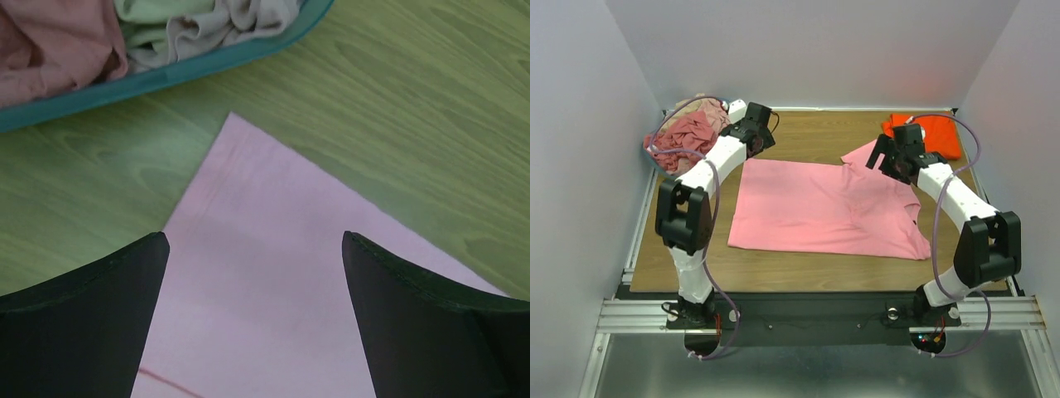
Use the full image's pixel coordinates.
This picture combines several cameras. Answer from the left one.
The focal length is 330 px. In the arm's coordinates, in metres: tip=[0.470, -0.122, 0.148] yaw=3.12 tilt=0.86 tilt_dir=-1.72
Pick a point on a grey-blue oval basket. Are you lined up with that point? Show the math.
Grey-blue oval basket: at (166, 74)
Going straight down, the gripper lands at: (239, 216)
Error right in the image ≈ -0.046 m
Error up in the image ≈ 0.089 m
Image right, in the arm's axes = (cos(yaw), sin(yaw)) = (cos(3.12), sin(3.12)) = (-1.000, 0.022)
Image up, in the arm's axes = (-sin(yaw), cos(yaw)) = (-0.022, -1.000)
Move = error right * image right + error up * image up = -0.046 * (-1.000, 0.022) + 0.089 * (-0.022, -1.000) = (0.044, -0.090) m
New position = tip + move = (0.470, -0.122) + (0.044, -0.090) = (0.514, -0.212) m
Length of the move = sqrt(0.044^2 + (-0.090)^2) = 0.100 m
Lined up (within 0.02 m)? 0.100 >= 0.02, so no
